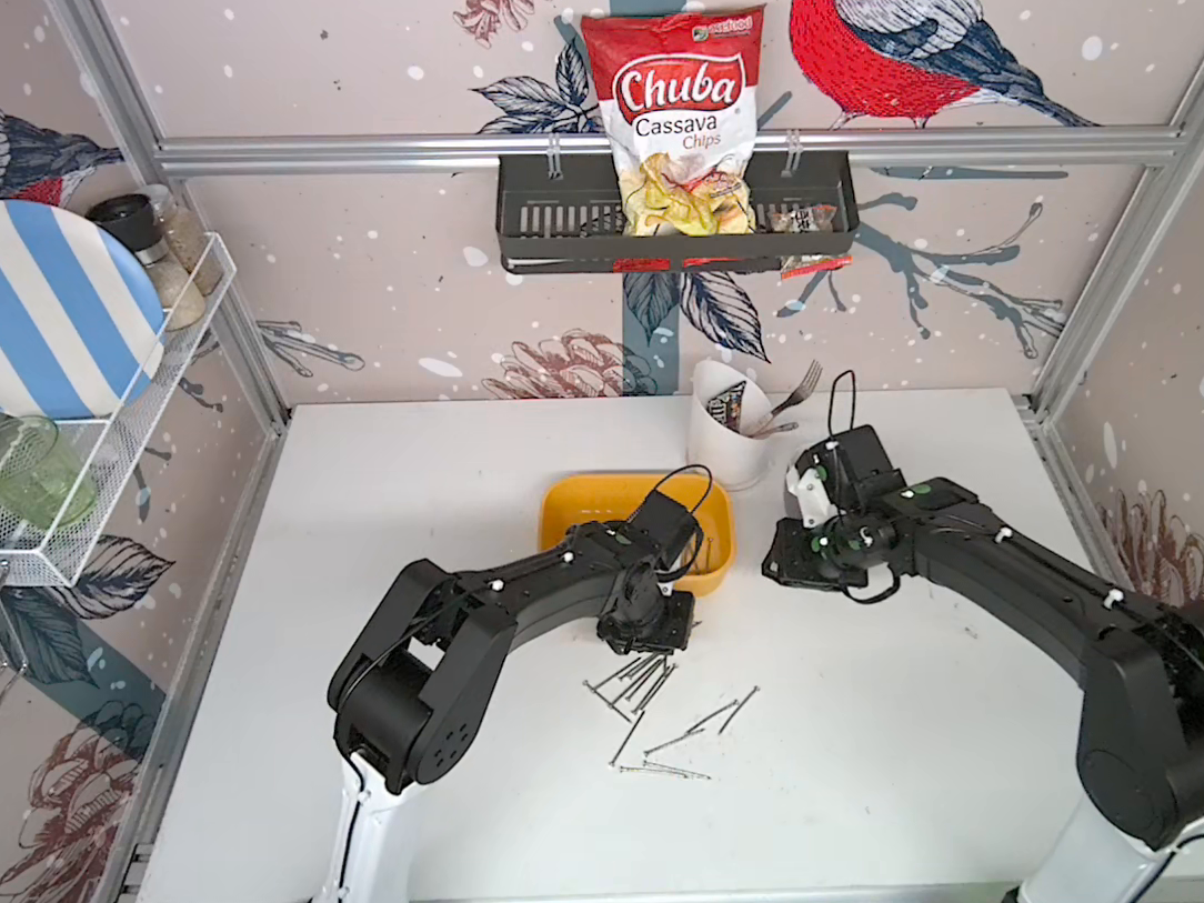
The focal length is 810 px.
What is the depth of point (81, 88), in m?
0.856
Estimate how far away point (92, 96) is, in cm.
87.0
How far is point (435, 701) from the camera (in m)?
0.533
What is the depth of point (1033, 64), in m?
0.914
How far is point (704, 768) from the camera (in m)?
0.895
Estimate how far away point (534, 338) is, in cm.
120.6
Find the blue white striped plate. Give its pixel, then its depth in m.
(24, 307), 0.733 m
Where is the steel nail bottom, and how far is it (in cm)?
(622, 768), 88.5 cm
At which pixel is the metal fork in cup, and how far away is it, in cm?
(809, 385), 106.3 cm
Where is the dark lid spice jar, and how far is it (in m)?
(147, 220), 0.806 m
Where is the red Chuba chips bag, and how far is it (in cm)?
(680, 89), 81.5 cm
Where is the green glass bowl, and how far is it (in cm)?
(23, 462), 72.0 cm
